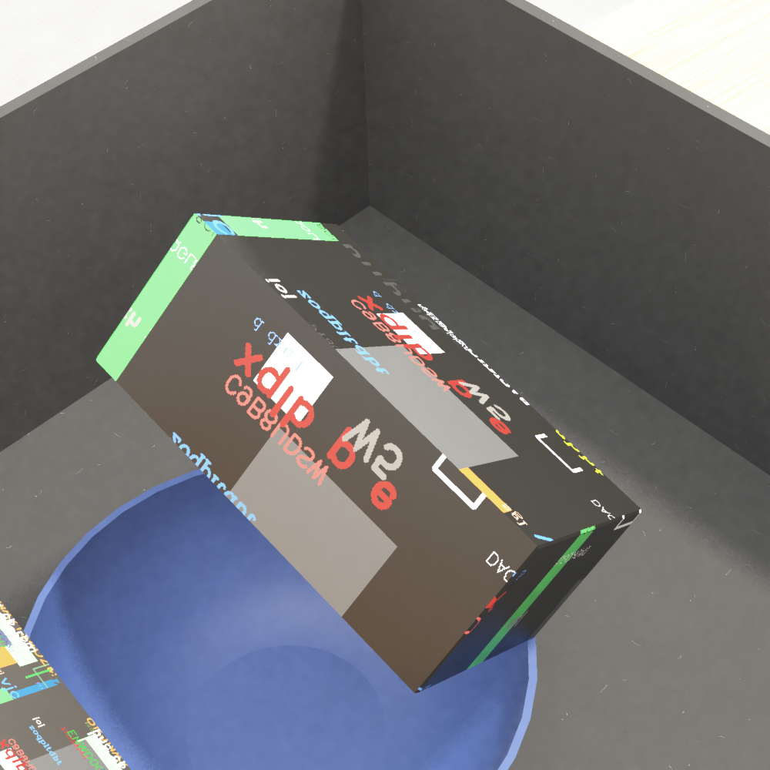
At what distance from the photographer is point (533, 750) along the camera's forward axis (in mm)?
642

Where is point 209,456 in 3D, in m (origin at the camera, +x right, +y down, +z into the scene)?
(-0.059, 0.024, 0.556)

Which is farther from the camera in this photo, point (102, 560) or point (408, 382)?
point (102, 560)

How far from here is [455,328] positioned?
0.793m

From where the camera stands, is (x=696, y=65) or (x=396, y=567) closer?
(x=396, y=567)

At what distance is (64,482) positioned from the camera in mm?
735

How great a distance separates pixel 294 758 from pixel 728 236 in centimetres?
26.6

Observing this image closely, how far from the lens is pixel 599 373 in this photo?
2.532 feet

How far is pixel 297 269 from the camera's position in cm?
57.1

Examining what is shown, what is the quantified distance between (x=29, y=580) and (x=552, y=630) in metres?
0.219

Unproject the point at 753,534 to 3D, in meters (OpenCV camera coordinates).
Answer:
(0.156, 0.063, 0.708)

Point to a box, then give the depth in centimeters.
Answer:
(364, 441), 52.9 centimeters

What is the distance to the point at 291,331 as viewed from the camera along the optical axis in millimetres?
539

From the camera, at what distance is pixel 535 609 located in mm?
571

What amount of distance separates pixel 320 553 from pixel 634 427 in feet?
0.826

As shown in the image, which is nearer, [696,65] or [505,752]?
[505,752]

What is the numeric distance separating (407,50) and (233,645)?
27.9 centimetres

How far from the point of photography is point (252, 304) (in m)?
0.545
